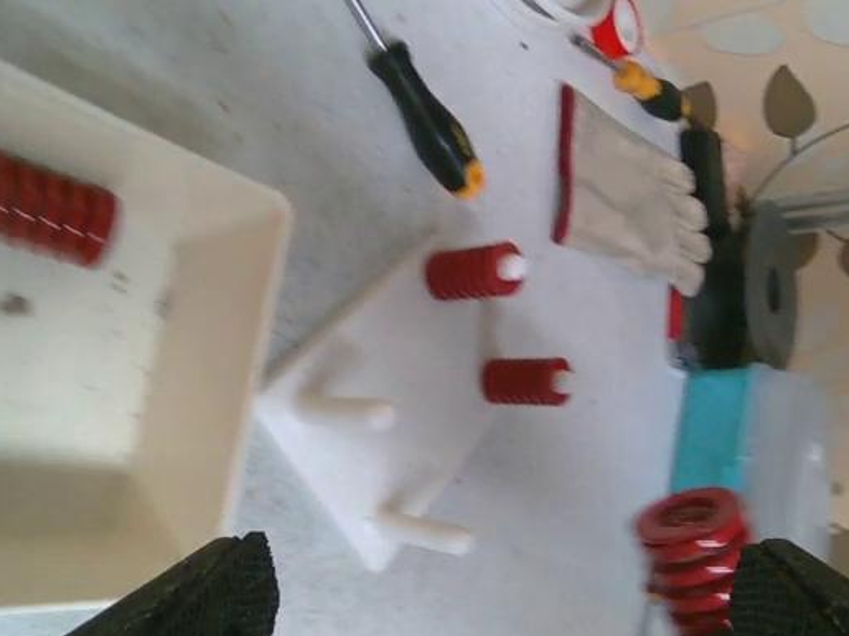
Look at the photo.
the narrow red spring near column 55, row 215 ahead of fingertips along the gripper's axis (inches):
5.5
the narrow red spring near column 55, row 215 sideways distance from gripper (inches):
6.1 to the left
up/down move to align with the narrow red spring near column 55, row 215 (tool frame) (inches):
0.8 up
